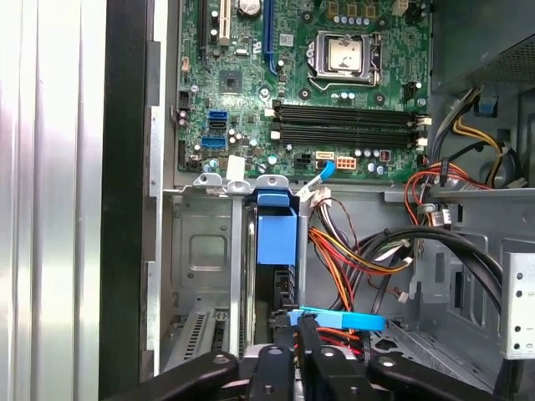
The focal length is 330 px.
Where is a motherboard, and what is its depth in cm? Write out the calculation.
Location: (292, 85)
Opposite edges: (178, 91), (427, 91)
Size in pixels = 427 - 178 = 249 px
Actual size ~ 24.5 cm
Depth = focal length * actual size / size in pixels = 330 * 24.5 / 249 = 32.5 cm
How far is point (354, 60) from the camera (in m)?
0.319
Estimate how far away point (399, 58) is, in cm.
32.7
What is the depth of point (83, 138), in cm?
15.4
